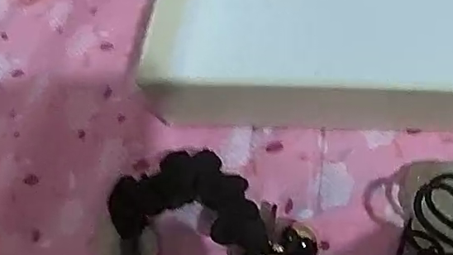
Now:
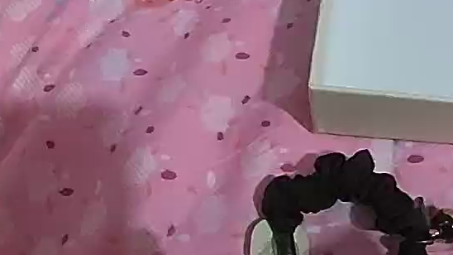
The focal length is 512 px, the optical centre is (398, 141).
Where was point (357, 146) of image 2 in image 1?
[209, 139]
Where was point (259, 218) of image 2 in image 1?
[108, 222]
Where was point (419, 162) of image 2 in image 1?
[278, 151]
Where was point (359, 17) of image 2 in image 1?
out of view
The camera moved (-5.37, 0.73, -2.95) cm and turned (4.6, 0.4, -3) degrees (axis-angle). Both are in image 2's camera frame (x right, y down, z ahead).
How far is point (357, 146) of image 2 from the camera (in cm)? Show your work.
In image 1: (209, 139)
Lens distortion: too large to triangulate
Depth by eye ≈ 21.0 cm
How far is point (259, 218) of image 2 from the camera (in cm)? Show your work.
In image 1: (108, 222)
Lens distortion: too large to triangulate
Depth by eye ≈ 18.9 cm
